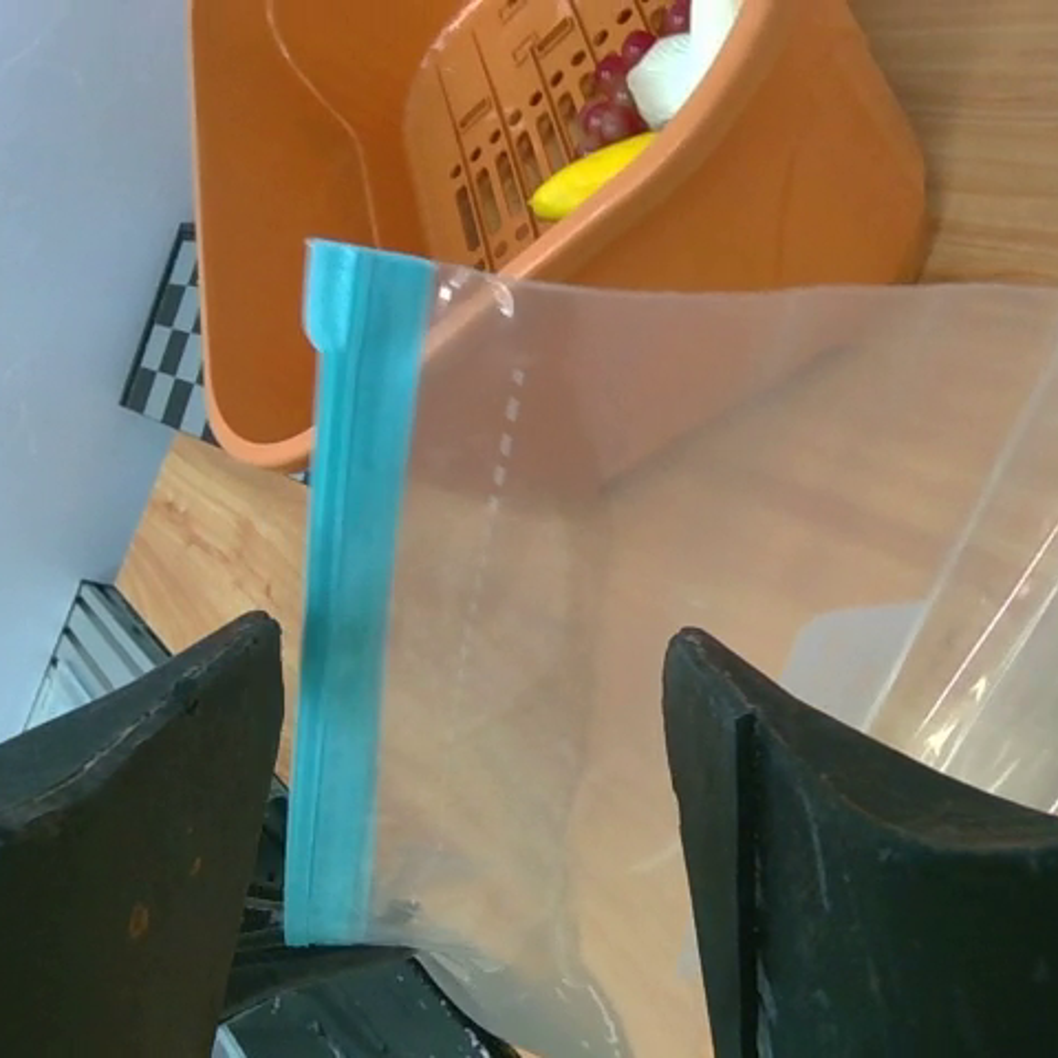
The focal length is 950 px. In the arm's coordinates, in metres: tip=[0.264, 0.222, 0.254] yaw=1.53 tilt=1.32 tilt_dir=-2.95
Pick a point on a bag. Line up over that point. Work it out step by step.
Bag: pixel (752, 530)
Spot straight below the gripper: (964, 762)
Gap right in the image ≈ -0.067 m
Gap up in the image ≈ 0.097 m
Image right, in the arm's axes = (cos(yaw), sin(yaw)) = (cos(1.53), sin(1.53)) = (0.041, 0.999)
Image up, in the arm's axes = (-sin(yaw), cos(yaw)) = (-0.999, 0.041)
Move = gap right × image right + gap up × image up = -0.067 × (0.041, 0.999) + 0.097 × (-0.999, 0.041) = (-0.100, -0.063) m
Goal = tip + move = (0.264, 0.222) + (-0.100, -0.063) = (0.164, 0.159) m
Distance to move = √((-0.100)² + (-0.063)²) = 0.118 m
Already lined up (within 0.02 m)? 0.118 ≥ 0.02, so no
